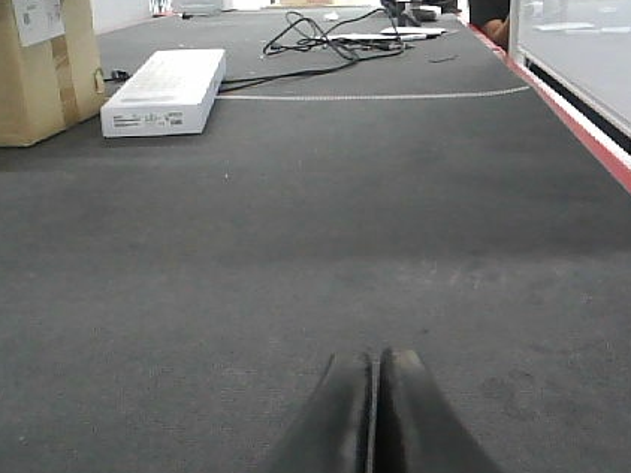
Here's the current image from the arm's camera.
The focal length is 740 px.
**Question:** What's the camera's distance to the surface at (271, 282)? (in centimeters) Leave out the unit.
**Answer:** 60.8

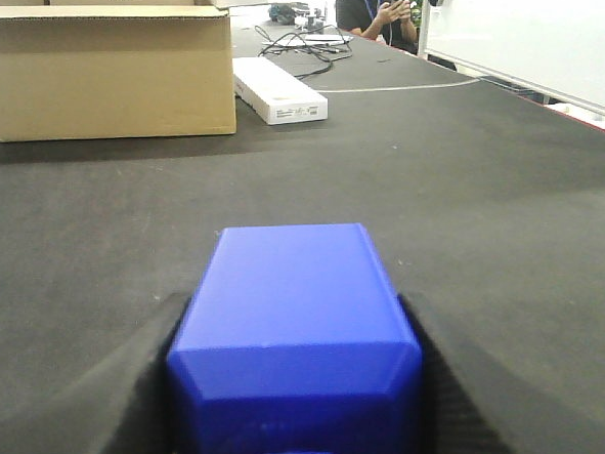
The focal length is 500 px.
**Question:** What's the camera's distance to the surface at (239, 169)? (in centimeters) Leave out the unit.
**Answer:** 86.0

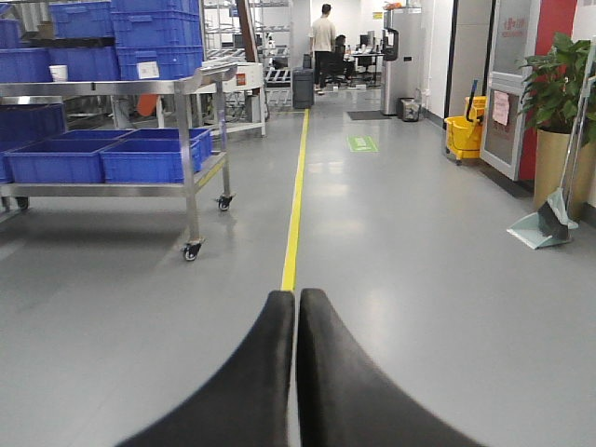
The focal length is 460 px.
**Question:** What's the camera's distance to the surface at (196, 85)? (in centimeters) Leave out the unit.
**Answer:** 208.6

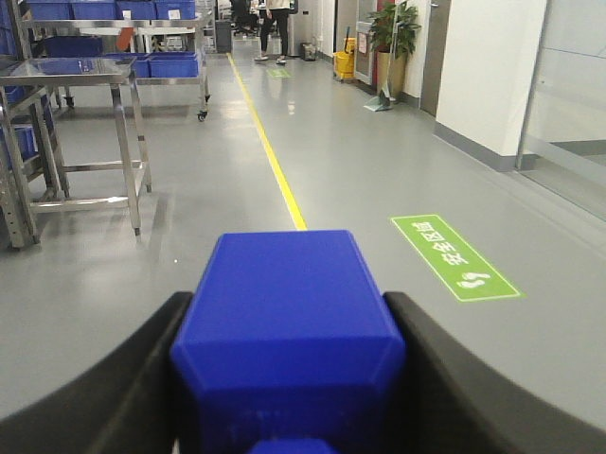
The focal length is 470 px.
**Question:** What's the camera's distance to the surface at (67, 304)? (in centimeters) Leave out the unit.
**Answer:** 177.6

